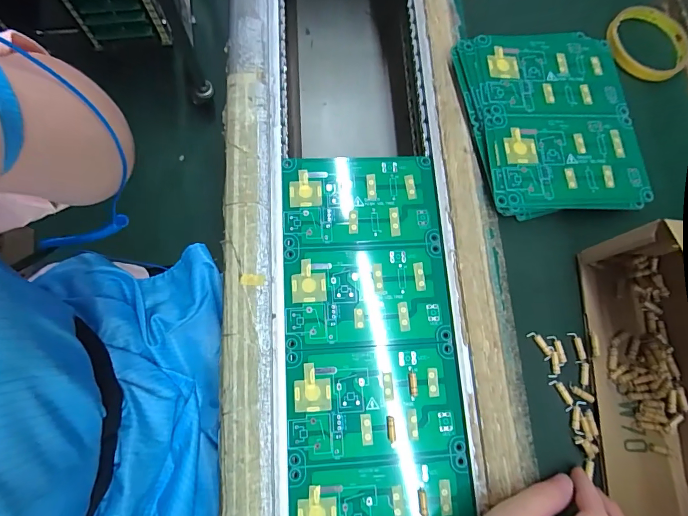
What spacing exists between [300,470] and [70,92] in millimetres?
277

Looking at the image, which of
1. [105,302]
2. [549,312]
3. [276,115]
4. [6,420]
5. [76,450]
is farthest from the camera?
[105,302]

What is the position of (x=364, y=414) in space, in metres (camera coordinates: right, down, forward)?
(0.016, 0.122, 0.307)

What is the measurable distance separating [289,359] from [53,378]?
153 millimetres

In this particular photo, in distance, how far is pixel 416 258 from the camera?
1.117 ft

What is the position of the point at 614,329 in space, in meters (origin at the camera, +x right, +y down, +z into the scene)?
(0.220, 0.058, 0.320)

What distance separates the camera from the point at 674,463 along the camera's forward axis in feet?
0.973

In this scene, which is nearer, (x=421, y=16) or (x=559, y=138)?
(x=559, y=138)

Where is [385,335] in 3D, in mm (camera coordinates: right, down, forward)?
(34, 63, 322)

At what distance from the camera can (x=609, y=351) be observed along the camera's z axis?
31.4 centimetres

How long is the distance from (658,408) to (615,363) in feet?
0.141

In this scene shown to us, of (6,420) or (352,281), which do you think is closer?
(6,420)

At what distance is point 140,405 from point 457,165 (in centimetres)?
37.4

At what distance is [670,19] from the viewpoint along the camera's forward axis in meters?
0.401

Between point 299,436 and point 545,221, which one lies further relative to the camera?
point 545,221

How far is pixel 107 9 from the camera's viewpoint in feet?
2.867

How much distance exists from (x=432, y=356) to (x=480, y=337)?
4.1 cm

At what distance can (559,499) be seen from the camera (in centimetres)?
27.1

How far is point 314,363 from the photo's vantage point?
314 mm

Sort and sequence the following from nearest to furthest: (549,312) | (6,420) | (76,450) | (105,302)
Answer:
1. (6,420)
2. (76,450)
3. (549,312)
4. (105,302)

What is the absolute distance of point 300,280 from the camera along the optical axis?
0.330 meters

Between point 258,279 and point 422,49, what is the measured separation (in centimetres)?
28.1

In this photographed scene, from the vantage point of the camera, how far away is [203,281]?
434 millimetres
